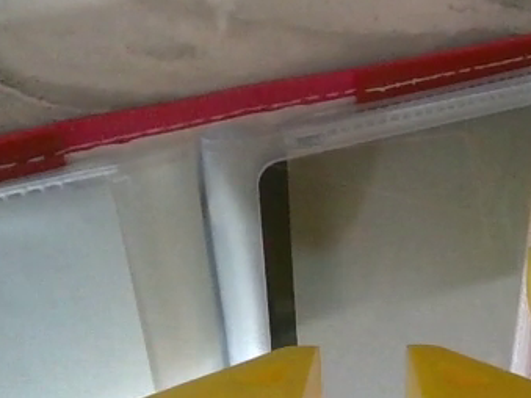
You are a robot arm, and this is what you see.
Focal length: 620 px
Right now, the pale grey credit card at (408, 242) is 0.026 meters from the gripper tips.
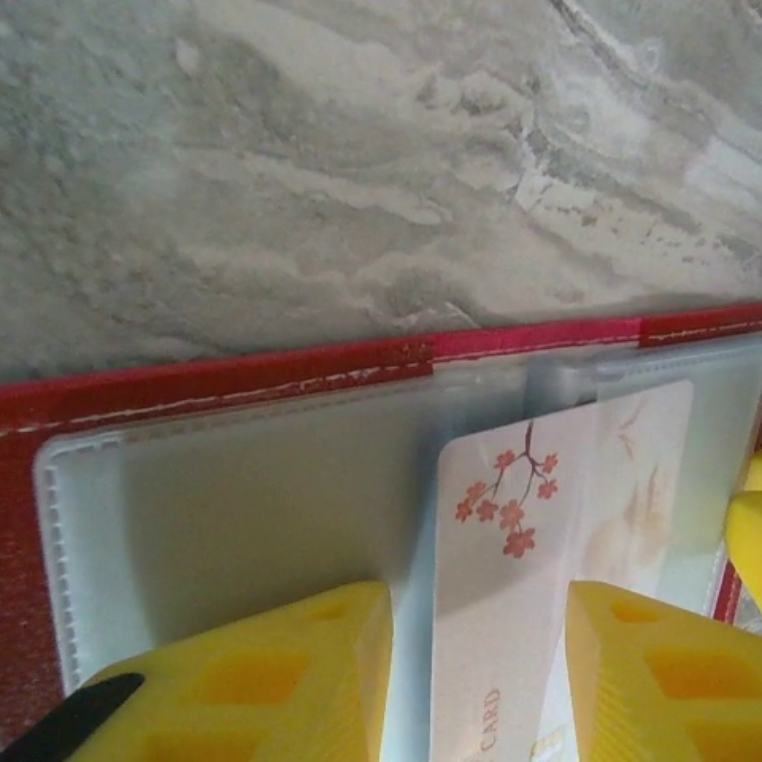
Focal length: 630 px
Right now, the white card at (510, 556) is 0.010 meters from the gripper tips.
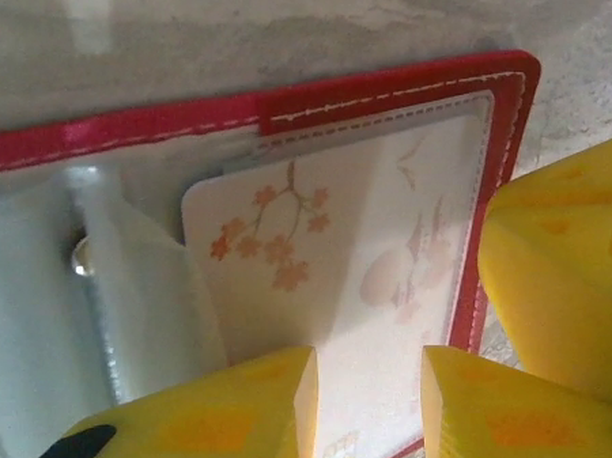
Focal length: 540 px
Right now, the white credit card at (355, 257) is 0.021 meters from the gripper tips.
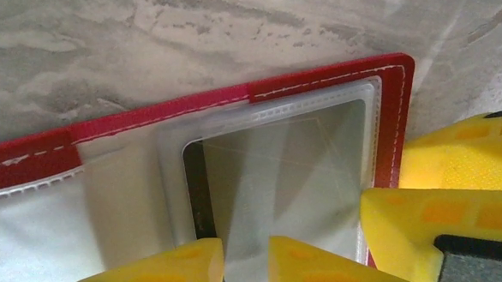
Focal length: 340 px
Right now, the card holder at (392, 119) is 0.066 meters from the gripper tips.
